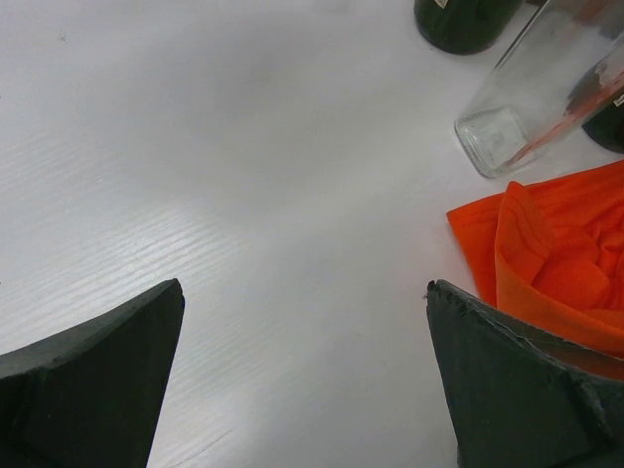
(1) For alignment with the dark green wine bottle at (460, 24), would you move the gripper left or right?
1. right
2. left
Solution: 1
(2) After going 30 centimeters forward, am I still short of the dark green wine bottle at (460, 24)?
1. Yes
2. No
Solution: 2
